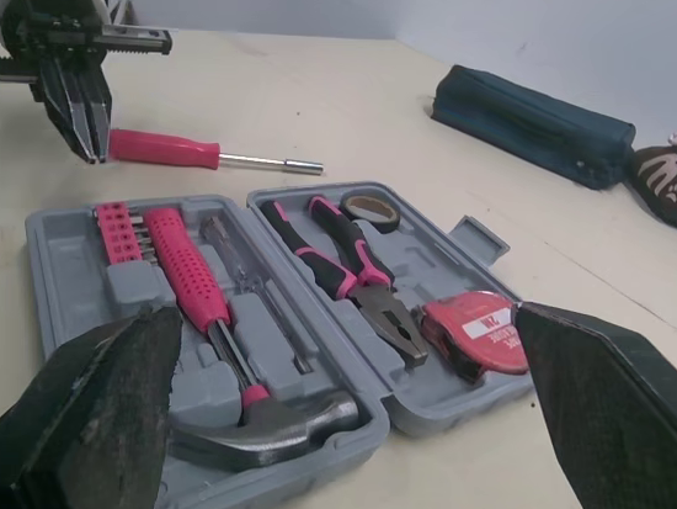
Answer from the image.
Prompt: Estimate the camera's range to the spot at pixel x=490, y=494. (in centimeters) Round it.
Response: 21 cm

Prompt: I'd like the distance from the camera to the spot at pixel x=676, y=201. (in centimeters) Round it.
Response: 51 cm

Prompt: How far from the camera would you say the spot at pixel x=243, y=229 is? (in centimeters) Round it.
Response: 29 cm

Prompt: How far is the spot at pixel x=483, y=110 from where the picture was taken? (in centimeters) Round it.
Response: 61 cm

Prompt: Compute the depth of the spot at pixel x=355, y=333 in camera coordinates. (in centimeters) Round it.
Response: 25 cm

Prompt: From this vantage point, how far off is the spot at pixel x=225, y=502? (in centimeters) Round it.
Response: 16 cm

Prompt: does the camera sit more than 20 cm from the spot at pixel x=134, y=211
Response: Yes

